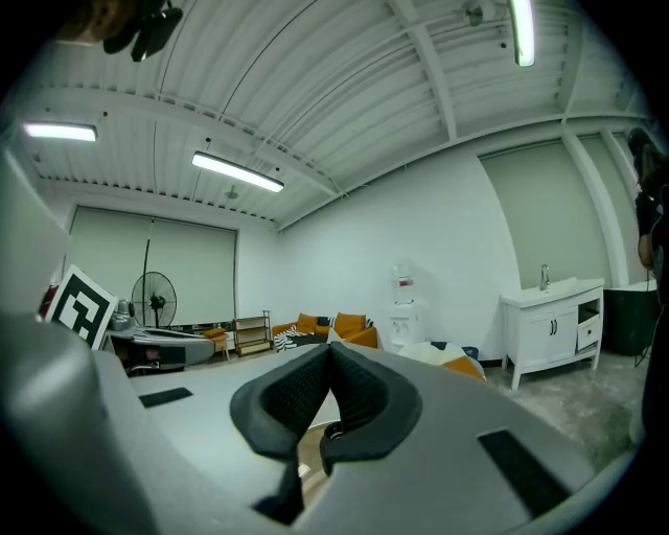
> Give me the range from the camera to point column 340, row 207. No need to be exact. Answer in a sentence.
Point column 340, row 207 lies at roughly 268 cm from the camera.
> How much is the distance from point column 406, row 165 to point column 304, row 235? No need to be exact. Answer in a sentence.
The Euclidean distance from point column 406, row 165 to point column 304, row 235 measures 226 cm.
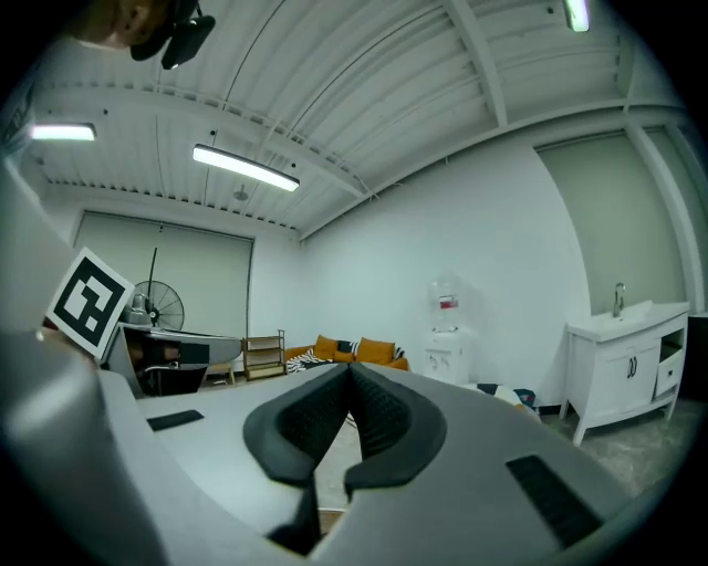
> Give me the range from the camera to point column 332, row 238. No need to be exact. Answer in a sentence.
Point column 332, row 238 lies at roughly 288 cm from the camera.
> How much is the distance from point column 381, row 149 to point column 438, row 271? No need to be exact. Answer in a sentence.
The Euclidean distance from point column 381, row 149 to point column 438, row 271 measures 154 cm.
